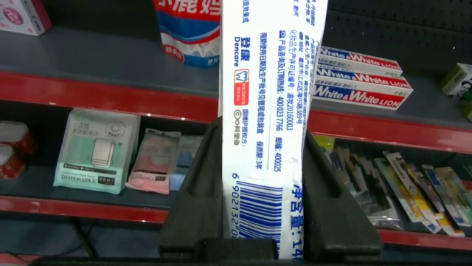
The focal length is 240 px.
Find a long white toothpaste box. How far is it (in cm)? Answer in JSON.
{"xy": [346, 86], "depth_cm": 37.0}
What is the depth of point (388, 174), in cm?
81.5
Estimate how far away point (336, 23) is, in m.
0.579
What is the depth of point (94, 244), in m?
0.953
